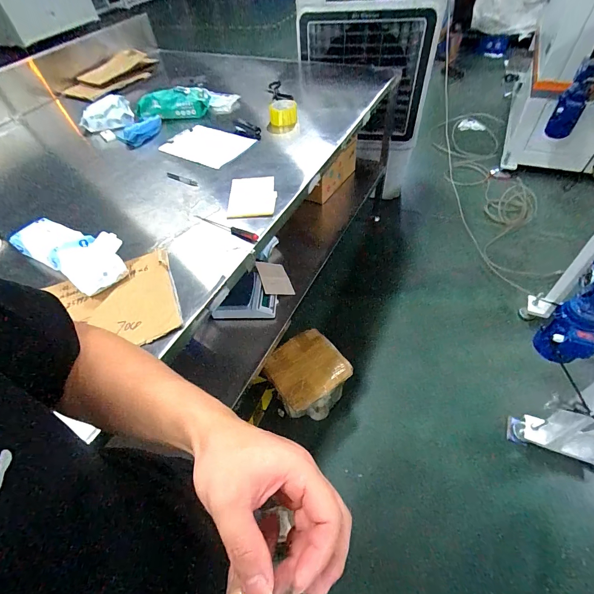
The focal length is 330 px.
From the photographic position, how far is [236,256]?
2.662 ft

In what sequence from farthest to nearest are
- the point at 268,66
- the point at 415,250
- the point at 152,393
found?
the point at 415,250, the point at 268,66, the point at 152,393

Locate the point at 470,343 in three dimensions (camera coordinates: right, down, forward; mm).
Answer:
(824, 226, 1547)

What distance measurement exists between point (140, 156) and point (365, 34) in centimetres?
103.2

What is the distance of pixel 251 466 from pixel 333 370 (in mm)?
1018

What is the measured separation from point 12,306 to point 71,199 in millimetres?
1369

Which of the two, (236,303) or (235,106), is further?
(235,106)

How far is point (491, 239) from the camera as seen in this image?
192.7 centimetres

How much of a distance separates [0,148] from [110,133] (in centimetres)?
50.9

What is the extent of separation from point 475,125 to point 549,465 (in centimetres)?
221.3

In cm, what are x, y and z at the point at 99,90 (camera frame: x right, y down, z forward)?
(-84.2, -87.0, 142.4)

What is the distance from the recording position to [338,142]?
47.10 inches

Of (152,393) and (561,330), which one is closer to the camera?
(152,393)

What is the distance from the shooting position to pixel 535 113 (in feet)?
6.084

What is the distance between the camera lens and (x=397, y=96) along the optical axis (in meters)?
1.557

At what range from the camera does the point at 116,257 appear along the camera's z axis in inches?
30.09

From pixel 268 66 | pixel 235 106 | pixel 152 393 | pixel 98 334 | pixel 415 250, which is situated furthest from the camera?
pixel 415 250

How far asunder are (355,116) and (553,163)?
148.0 cm

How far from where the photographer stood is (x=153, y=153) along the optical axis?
4.047ft

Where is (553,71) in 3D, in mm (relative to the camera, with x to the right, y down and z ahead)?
(1338, -1168, 1789)

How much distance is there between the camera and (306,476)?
21.4cm

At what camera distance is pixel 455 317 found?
164.6cm
